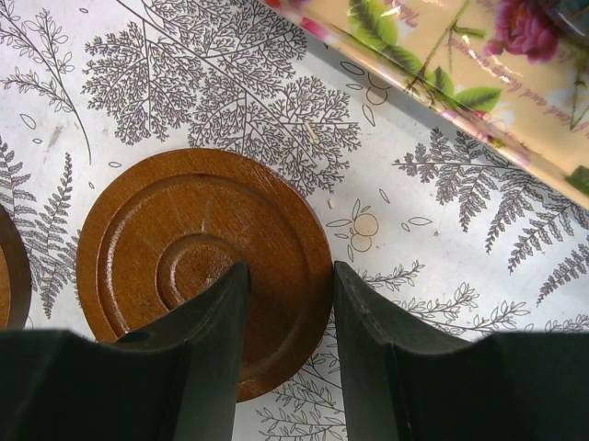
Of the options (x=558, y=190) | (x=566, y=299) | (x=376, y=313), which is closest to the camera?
(x=376, y=313)

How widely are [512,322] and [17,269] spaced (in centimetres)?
21.8

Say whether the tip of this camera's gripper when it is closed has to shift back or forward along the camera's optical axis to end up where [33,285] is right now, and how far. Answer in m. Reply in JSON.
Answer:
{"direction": "forward", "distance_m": 0.019}

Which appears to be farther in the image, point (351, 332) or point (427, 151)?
point (427, 151)

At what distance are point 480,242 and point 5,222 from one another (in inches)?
8.19

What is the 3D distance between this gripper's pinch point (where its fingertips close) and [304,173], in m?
0.041

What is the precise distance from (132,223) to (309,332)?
87 mm

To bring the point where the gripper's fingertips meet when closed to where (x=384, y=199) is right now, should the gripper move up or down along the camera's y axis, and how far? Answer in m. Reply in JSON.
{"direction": "up", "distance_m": 0.029}

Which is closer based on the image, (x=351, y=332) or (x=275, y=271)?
(x=351, y=332)

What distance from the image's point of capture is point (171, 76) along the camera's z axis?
150mm

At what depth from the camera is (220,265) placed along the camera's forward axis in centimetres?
15.2

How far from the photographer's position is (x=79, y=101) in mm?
155

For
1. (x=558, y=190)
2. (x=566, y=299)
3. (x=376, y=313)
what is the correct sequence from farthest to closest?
(x=566, y=299) → (x=558, y=190) → (x=376, y=313)

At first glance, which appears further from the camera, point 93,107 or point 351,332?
point 93,107

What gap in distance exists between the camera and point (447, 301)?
15.2 centimetres

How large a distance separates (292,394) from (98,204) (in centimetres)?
11.8

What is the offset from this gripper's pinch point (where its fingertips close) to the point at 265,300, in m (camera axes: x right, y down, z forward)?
(-0.011, 0.013, 0.002)

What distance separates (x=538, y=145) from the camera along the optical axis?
5.43 inches

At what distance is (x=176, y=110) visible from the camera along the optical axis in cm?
15.2

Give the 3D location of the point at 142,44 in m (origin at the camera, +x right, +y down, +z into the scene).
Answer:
(-0.064, -0.075, 0.149)

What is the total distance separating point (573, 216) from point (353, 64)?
107 millimetres

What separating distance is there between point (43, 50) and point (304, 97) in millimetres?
114

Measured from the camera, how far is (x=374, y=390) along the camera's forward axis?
70mm

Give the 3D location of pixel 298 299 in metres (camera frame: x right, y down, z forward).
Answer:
(0.002, 0.031, 0.149)

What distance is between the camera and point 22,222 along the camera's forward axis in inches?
6.49

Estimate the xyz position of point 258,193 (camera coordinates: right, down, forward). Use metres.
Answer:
(-0.015, -0.012, 0.144)

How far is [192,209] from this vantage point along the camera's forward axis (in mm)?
148
